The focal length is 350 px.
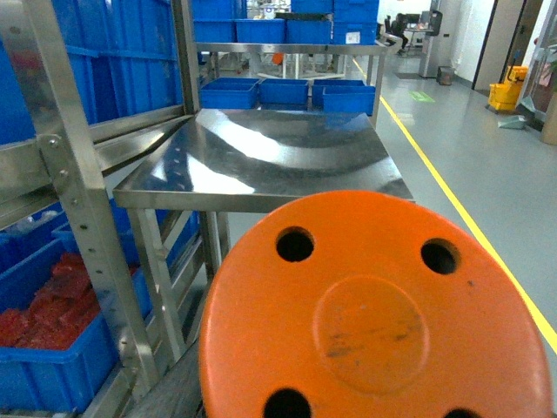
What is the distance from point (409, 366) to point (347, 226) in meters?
0.032

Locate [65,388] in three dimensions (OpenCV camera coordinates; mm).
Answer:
(-432, 339, 686)

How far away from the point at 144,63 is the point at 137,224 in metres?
0.502

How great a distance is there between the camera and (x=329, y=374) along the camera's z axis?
65mm

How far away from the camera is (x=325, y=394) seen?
63 mm

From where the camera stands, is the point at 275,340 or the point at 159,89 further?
the point at 159,89

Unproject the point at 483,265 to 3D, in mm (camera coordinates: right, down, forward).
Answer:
(42, 10, 74)

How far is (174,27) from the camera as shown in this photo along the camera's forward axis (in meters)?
0.999

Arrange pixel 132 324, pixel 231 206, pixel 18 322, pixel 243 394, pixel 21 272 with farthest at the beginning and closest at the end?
pixel 21 272
pixel 18 322
pixel 132 324
pixel 231 206
pixel 243 394

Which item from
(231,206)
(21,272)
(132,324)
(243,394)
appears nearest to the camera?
(243,394)

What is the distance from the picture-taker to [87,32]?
2.639 feet

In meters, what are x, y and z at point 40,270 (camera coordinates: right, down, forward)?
(-0.705, 0.154, 1.002)

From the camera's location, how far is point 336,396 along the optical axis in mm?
63

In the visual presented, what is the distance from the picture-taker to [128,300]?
0.700 meters

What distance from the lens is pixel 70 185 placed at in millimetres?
544

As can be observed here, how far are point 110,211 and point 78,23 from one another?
499 millimetres

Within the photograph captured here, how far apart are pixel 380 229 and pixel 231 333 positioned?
40mm

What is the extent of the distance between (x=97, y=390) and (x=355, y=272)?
0.864m

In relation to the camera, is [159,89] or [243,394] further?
[159,89]

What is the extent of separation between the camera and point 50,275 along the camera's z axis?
1.038m

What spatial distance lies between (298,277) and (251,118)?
1.042 meters

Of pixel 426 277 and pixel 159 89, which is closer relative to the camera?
pixel 426 277

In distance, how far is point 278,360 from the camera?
67mm
